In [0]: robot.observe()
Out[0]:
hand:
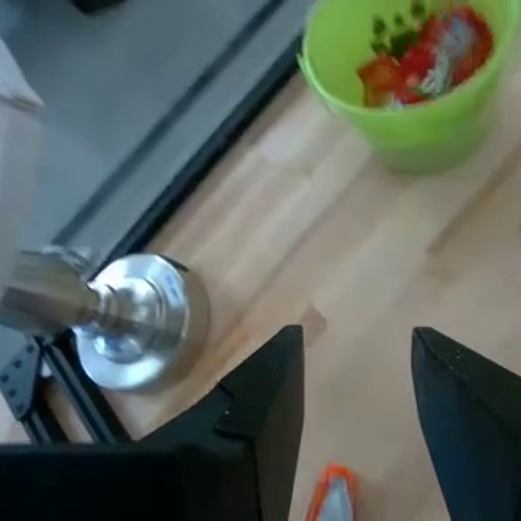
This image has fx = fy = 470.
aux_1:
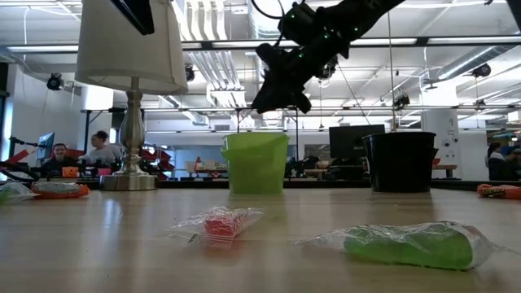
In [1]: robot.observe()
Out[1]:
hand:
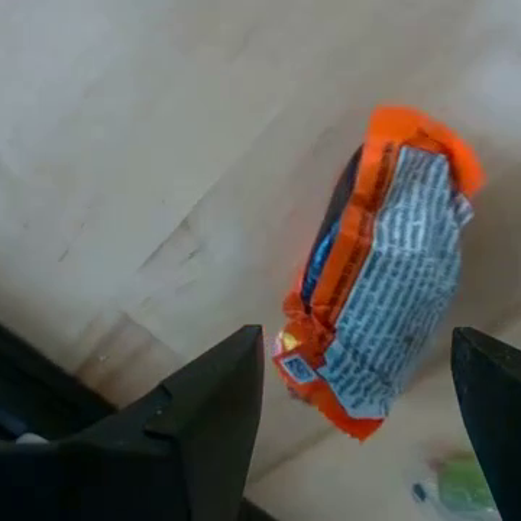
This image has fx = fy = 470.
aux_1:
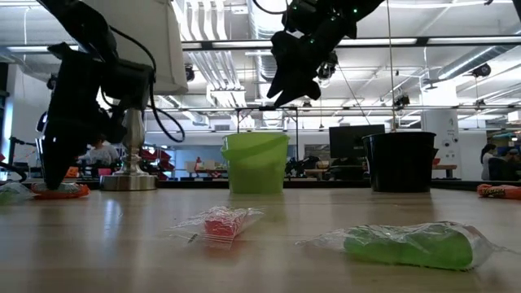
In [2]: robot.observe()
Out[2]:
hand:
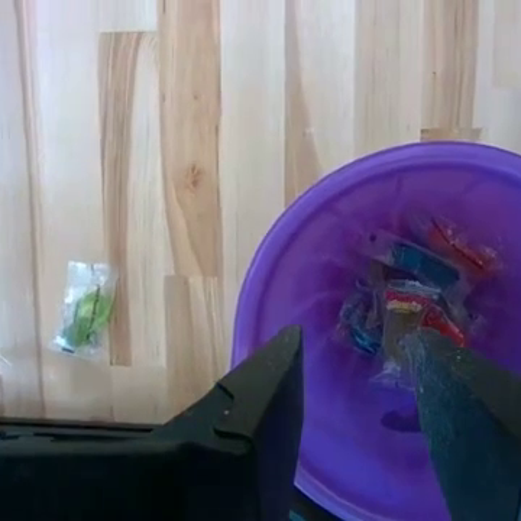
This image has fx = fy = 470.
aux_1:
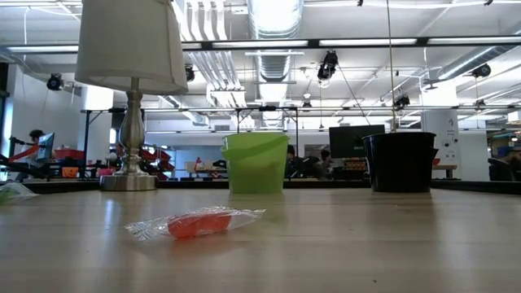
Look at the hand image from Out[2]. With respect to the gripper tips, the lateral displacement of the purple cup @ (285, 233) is 0.9 inches to the left.
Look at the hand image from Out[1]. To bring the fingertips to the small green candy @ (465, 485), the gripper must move 1.5 inches to the right, 2.4 inches down and 0.8 inches forward.
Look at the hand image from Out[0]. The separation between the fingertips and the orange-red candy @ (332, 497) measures 10.6 inches.
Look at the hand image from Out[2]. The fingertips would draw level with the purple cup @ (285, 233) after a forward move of 3.3 inches.
